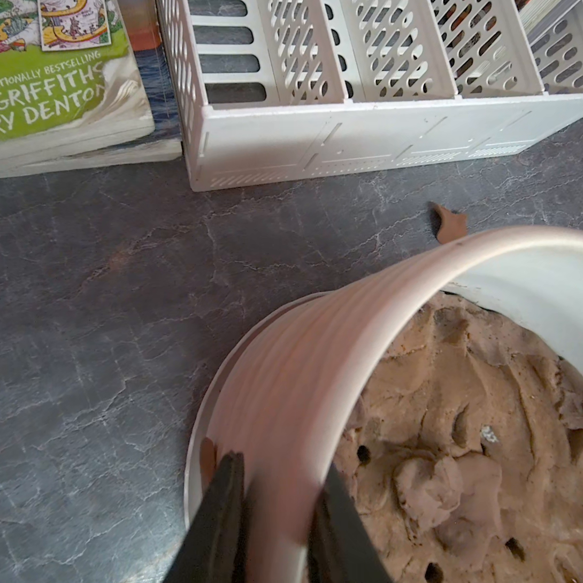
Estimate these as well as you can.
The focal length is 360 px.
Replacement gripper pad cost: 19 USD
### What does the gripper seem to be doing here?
Handling a pot of brown clay-like material

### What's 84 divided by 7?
12

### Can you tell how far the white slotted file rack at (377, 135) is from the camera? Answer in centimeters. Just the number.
24.3

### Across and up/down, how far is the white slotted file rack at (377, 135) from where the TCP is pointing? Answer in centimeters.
6.8 right; 5.2 up

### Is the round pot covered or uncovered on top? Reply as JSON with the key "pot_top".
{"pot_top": "uncovered"}

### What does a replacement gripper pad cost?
19 USD

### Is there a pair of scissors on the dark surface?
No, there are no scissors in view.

